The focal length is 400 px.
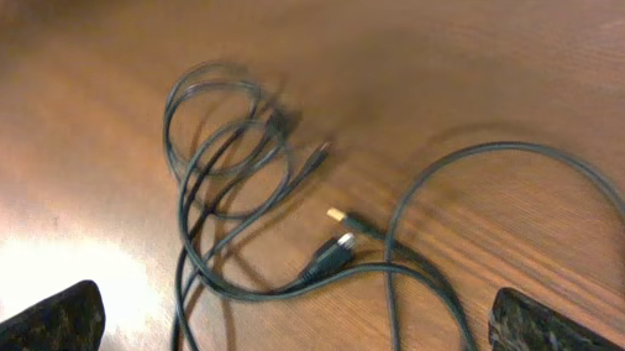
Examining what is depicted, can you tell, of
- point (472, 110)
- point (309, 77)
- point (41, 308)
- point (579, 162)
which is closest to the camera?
point (41, 308)

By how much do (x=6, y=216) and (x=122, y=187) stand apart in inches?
6.88

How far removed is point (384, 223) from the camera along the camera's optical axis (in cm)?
31.4

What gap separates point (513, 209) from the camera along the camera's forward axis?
0.29 metres

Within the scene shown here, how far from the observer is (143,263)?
1.228 ft

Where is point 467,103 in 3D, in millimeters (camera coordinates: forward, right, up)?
(331, 127, 60)

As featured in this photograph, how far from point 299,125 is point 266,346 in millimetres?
193

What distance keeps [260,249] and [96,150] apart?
0.853ft

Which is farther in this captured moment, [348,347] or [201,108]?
[201,108]

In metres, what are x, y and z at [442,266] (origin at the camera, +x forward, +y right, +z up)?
(0.288, 0.092, -0.064)

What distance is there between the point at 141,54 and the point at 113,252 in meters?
0.26

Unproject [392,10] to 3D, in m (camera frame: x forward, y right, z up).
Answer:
(0.399, 0.080, 0.165)

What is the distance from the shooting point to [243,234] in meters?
0.35

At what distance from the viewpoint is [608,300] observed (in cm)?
24.9

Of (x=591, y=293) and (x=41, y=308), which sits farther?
(x=591, y=293)

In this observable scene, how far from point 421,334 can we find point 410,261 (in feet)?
0.16

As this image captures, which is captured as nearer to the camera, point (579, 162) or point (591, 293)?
point (591, 293)

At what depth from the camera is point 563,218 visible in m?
0.27

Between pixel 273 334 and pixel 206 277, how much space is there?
78mm

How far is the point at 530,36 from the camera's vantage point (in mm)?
337

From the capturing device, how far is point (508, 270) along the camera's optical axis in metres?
0.27

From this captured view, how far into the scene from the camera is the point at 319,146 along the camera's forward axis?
0.36 metres

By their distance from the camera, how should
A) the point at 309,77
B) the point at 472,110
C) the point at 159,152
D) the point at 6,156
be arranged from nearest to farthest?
the point at 472,110, the point at 309,77, the point at 159,152, the point at 6,156
